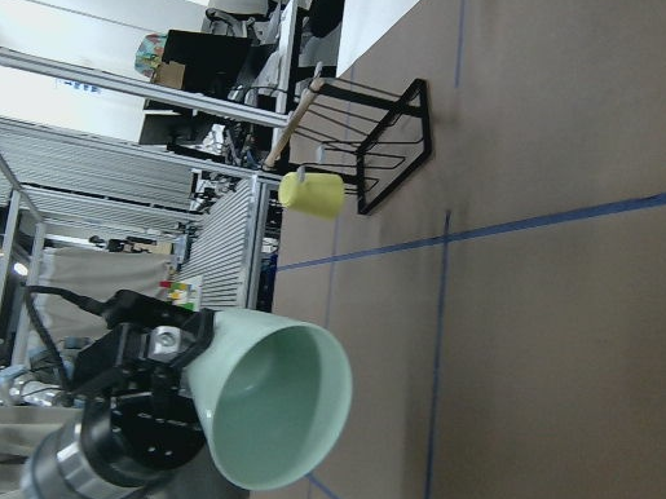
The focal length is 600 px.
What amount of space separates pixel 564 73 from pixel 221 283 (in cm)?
194.2

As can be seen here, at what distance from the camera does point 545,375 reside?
56.7cm

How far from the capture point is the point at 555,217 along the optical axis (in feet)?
1.92

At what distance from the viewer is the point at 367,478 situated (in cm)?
87.7

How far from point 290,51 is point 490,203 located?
68.44 inches

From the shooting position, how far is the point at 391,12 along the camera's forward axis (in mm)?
1315

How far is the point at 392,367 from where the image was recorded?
858 millimetres

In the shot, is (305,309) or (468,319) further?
(305,309)

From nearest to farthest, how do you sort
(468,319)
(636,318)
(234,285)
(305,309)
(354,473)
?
1. (636,318)
2. (468,319)
3. (354,473)
4. (305,309)
5. (234,285)

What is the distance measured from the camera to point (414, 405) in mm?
785

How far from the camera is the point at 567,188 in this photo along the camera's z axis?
1.881 ft

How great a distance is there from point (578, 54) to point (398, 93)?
412mm

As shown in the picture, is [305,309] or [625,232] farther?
[305,309]

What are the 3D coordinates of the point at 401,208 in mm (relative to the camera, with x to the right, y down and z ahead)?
(102, -61, 897)

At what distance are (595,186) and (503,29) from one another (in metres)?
0.27

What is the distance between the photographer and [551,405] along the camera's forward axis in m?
0.56

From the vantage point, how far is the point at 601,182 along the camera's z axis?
534mm

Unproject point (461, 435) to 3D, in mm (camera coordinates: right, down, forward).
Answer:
(142, 206, 678)

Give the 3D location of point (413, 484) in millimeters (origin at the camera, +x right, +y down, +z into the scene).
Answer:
(100, 293, 761)

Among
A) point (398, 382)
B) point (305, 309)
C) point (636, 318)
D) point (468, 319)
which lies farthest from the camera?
point (305, 309)

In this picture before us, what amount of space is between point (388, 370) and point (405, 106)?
0.38 metres

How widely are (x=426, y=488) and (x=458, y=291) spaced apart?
0.24 m
